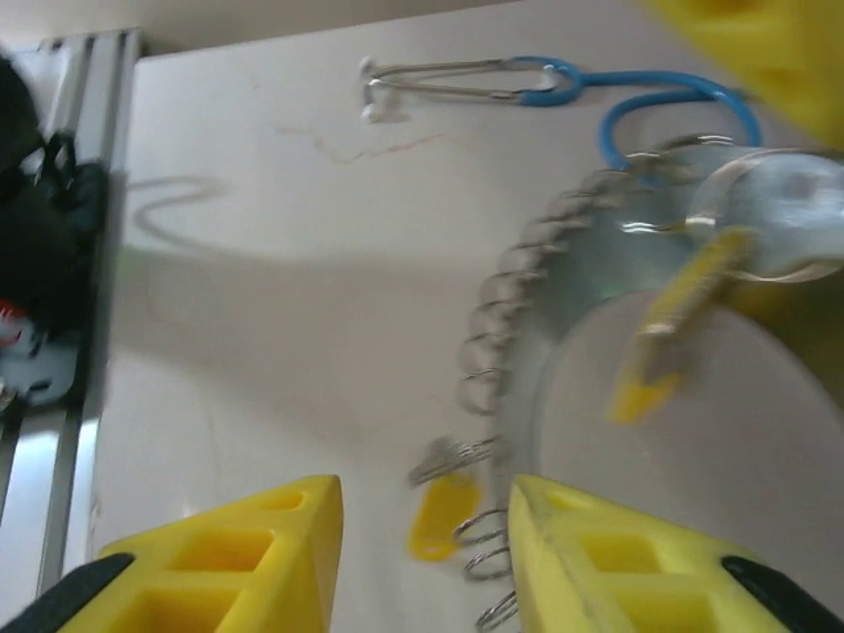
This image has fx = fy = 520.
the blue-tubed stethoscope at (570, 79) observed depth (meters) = 0.425
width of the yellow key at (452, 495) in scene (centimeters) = 1.8
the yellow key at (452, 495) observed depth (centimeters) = 23.2
